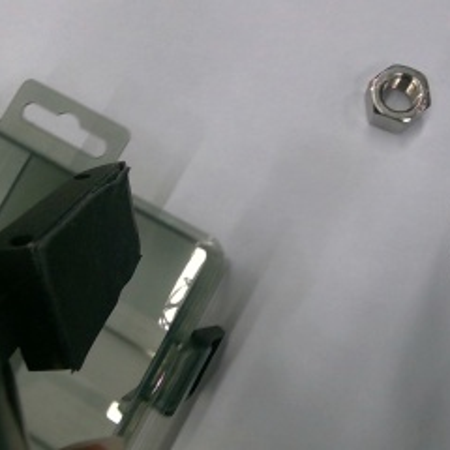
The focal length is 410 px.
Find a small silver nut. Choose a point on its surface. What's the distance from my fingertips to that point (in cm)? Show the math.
Where the fingertips would meet: pixel (291, 207), depth ≈ 10.8 cm
Small silver nut: pixel (402, 79), depth ≈ 15.0 cm
Ahead = object depth - fingertip depth = 15.0 - 10.8 = 4.2 cm
Right of the fingertips ≈ 4.3 cm
Down from the fingertips ≈ -4.9 cm
Straight-line distance = √(ahead² + right² + down²) = √(4.2² + 4.3² + (-4.9)²) = 7.8 cm
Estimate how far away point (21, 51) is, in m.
0.17
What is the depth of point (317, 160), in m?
0.16
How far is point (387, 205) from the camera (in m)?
0.15
